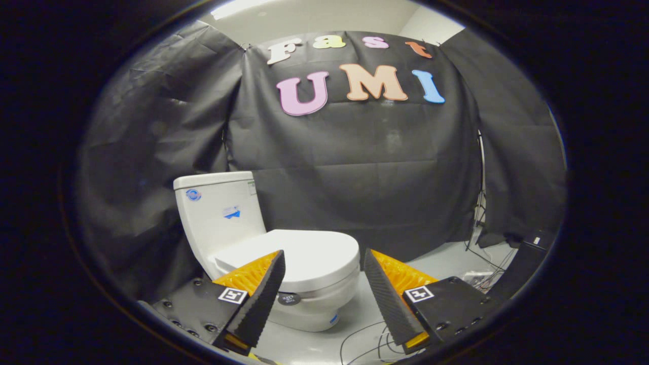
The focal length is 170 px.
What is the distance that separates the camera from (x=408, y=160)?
746 millimetres

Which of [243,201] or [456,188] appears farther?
[456,188]

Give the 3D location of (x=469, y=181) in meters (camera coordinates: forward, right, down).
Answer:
(0.737, 0.851, -0.051)

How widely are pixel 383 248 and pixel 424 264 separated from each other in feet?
0.972

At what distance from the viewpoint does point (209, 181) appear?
461 mm

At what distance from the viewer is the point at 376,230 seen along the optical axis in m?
0.822

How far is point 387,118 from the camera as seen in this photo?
726 mm

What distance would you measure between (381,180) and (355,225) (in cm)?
29.2

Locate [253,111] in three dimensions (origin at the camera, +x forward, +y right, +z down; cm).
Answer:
(80.1, -44.4, -52.4)

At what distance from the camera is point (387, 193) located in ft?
2.572

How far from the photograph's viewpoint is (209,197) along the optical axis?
46.0cm

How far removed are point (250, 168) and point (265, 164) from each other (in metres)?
0.101

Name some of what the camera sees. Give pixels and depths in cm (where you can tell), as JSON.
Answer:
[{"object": "white toilet", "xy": [263, 243]}, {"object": "floor", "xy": [446, 263], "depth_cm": 68.8}]

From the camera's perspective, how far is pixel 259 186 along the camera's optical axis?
86.1cm

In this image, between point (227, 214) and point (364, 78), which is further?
point (364, 78)

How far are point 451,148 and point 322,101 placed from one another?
752 mm

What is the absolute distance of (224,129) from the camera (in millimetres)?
784
